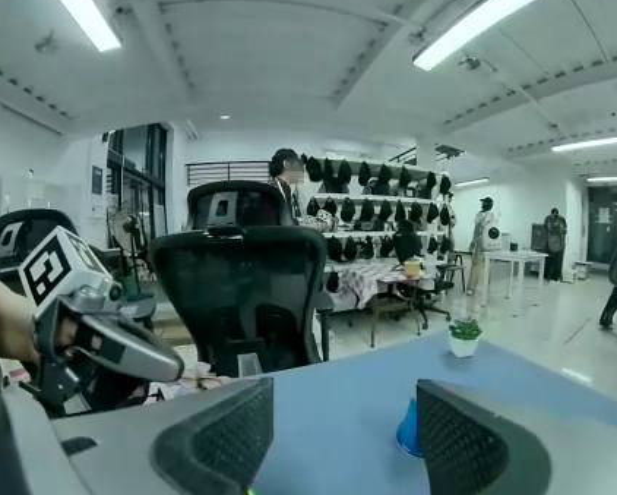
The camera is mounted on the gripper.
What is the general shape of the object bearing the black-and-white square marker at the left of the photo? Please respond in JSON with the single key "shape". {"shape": "cube"}
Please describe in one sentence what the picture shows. The picture shows a gripper's view of a bright indoor workspace with a table in the foreground, office chairs, shelves holding rows of dark items, and several people in the background.
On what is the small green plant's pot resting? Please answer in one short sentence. The pot is resting on a blue tabletop.
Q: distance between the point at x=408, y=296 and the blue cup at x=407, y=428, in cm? 224 cm
